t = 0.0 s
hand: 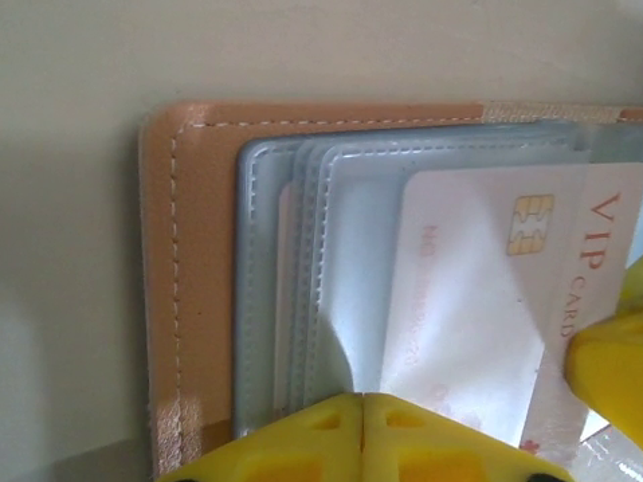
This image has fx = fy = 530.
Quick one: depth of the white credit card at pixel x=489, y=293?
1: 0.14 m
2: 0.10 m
2
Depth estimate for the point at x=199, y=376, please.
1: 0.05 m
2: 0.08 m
2
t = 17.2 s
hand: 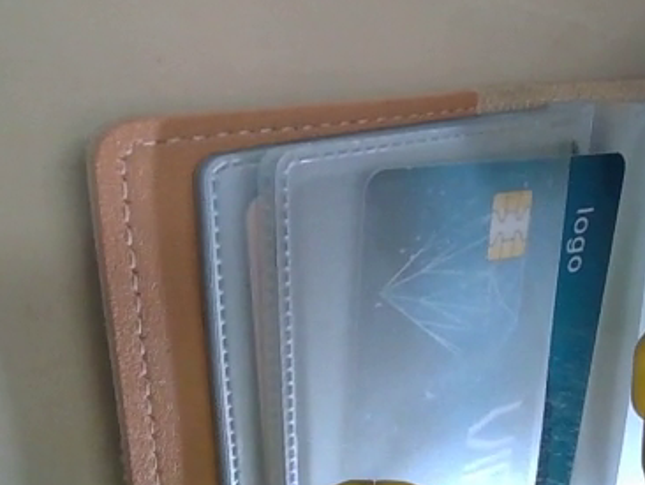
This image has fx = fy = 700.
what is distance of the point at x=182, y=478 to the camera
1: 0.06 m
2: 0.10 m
2
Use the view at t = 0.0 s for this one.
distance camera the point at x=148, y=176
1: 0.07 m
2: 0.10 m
1
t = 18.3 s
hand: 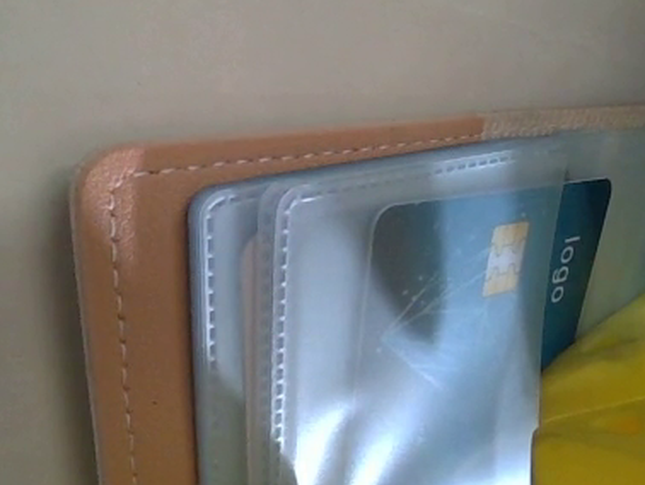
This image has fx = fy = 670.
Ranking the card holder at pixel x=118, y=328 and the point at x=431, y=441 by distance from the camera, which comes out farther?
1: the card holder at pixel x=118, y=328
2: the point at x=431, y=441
2
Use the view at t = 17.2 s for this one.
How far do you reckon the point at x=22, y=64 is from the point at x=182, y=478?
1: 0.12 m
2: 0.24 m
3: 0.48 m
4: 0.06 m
4
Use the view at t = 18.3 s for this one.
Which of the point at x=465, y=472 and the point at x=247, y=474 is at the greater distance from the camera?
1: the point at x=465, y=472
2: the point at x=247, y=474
1
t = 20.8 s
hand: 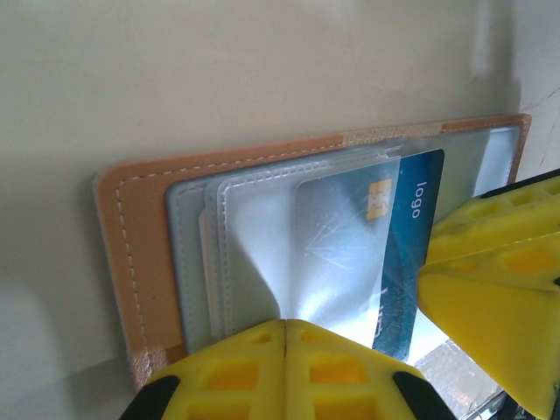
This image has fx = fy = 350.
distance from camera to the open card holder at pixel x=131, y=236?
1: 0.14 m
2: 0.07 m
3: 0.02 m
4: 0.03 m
2
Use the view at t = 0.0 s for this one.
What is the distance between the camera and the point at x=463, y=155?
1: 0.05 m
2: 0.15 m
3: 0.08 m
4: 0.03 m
3
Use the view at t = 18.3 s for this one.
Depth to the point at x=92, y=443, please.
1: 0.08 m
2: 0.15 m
1
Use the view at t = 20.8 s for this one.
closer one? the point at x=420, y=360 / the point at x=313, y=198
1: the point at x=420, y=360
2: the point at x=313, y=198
2
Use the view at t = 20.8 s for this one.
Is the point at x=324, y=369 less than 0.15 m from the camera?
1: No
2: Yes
2
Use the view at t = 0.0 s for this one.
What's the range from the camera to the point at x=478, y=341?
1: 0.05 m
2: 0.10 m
2
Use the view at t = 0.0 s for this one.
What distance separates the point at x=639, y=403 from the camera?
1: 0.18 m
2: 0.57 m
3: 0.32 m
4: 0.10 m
4
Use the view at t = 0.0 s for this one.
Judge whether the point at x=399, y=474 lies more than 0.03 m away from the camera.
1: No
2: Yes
2
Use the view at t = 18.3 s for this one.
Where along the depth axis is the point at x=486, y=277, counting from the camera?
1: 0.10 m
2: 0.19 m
1
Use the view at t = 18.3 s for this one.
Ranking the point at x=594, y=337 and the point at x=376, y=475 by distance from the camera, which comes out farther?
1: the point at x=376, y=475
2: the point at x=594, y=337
2
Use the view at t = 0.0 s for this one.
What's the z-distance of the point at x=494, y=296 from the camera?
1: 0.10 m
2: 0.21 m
1
